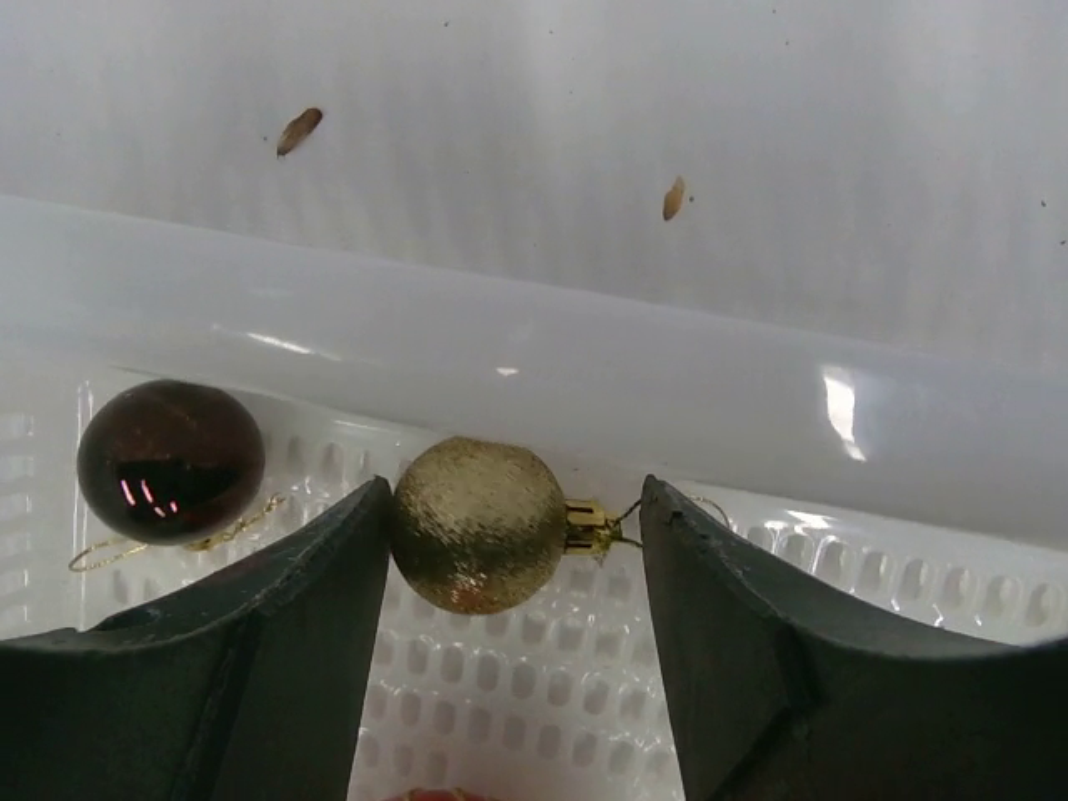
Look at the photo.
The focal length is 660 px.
Give me the width of the gold glitter bauble at pixel (479,521), please. I need it in cm. A rough figure will do. Tell me briefly.
Maybe 4cm.
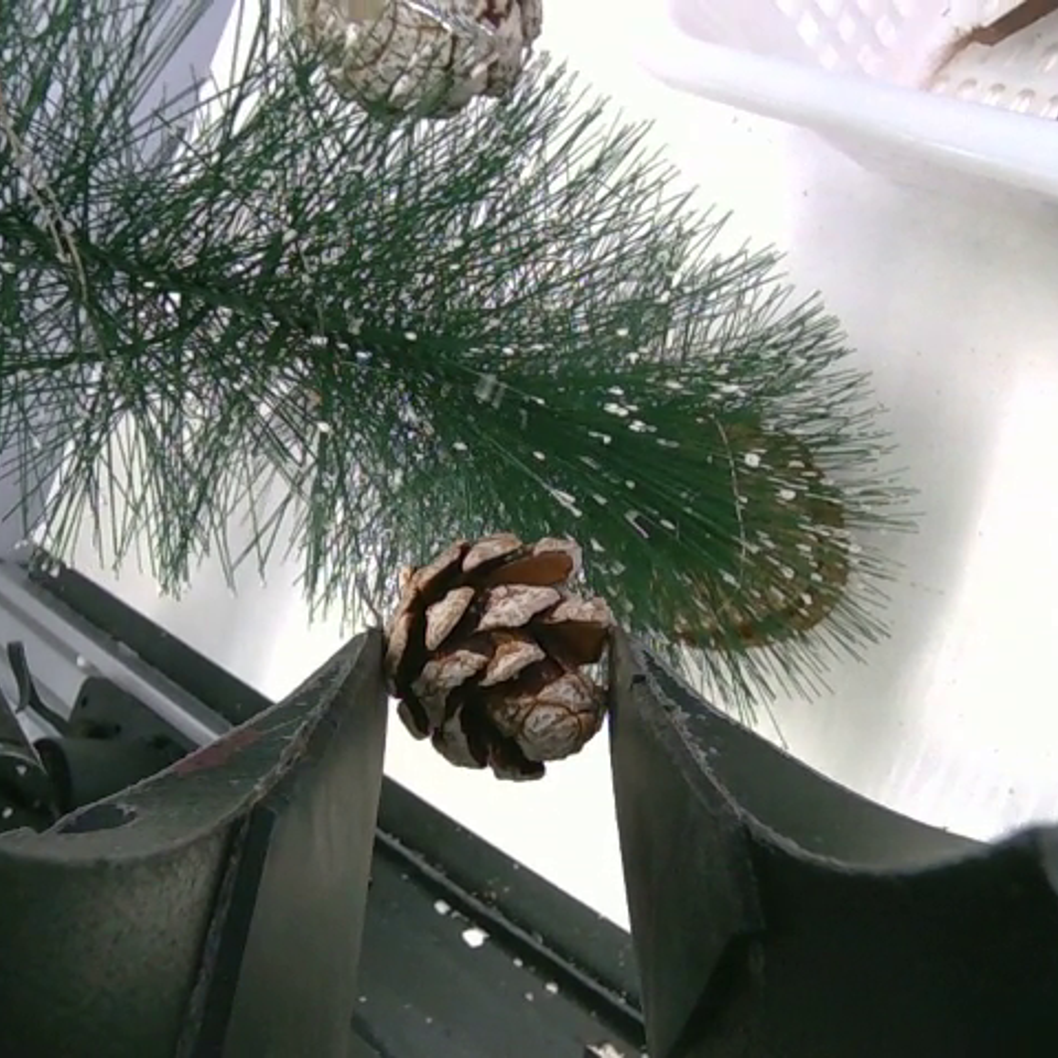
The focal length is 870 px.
Give me the width of the pinecone at pixel (494,638), please. I need it in cm. A rough figure will do. Tell me briefly.
Maybe 3cm.
